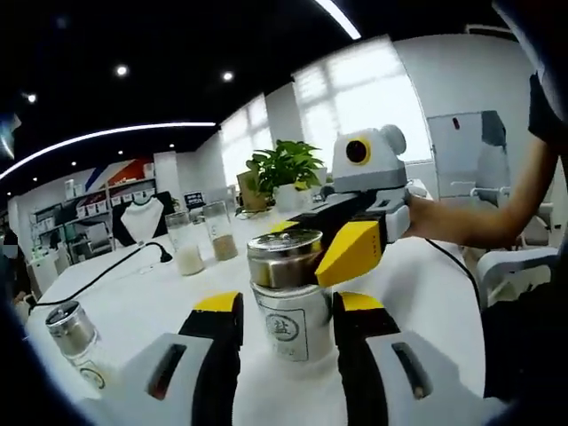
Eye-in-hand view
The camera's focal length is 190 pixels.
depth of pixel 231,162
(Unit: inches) Maybe 158.2in.
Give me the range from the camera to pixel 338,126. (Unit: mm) I'd estimate 2310mm.
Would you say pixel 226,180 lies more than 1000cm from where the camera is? no
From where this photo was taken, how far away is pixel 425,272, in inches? Roughly 7.3in.
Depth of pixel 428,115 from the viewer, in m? That's 1.486m.
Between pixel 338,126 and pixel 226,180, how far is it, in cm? My estimate is 295.8cm.
